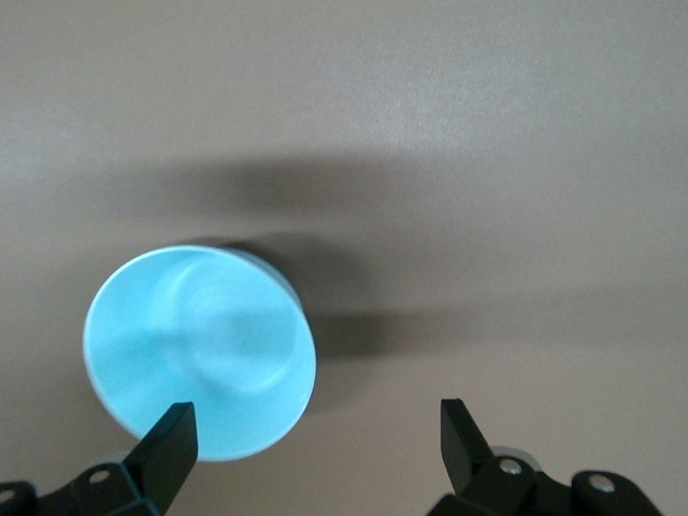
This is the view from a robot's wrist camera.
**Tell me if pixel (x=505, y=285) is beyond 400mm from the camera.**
no

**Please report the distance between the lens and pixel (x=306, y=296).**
24.8cm

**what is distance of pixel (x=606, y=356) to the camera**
24.8cm

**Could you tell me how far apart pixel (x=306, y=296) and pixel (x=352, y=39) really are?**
14.2cm

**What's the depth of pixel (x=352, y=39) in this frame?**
21.3cm

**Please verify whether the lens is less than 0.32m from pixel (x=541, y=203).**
yes

